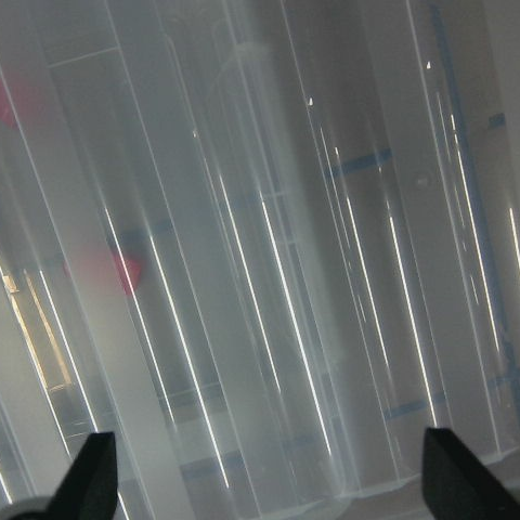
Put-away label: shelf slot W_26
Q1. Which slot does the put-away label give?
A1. Slot W_26

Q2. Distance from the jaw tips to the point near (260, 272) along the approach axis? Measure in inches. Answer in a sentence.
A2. That'd be 11.8 inches.

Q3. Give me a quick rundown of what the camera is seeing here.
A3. A clear, ridged plastic surface fills most of the view, with long bright reflections running diagonally along it. Blurry red spots and blue lines show through or on it, and two dark gripper tips poke in at the bottom corners.

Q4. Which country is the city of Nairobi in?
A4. Nairobi is in Kenya.

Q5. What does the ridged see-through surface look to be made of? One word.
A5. Plastic

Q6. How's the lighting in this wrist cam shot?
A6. Dim, with bright streak reflections

